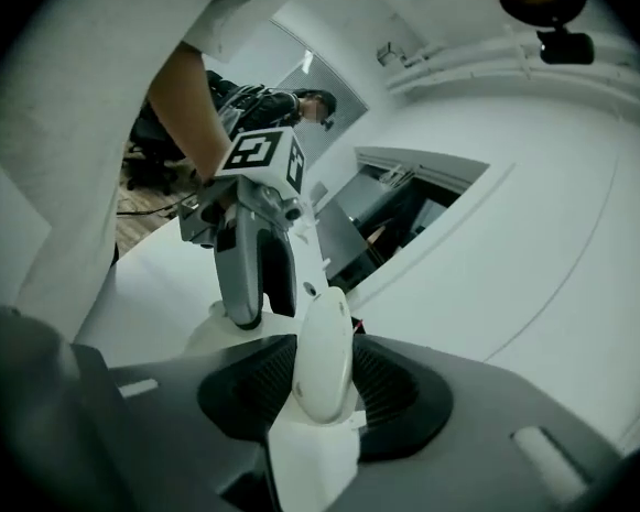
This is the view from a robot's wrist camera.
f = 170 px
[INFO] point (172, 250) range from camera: 11.9 inches
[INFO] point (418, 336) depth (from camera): 20.0 inches
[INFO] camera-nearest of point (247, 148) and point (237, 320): Point (237, 320)
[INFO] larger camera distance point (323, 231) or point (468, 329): Point (323, 231)
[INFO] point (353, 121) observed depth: 76.1 inches
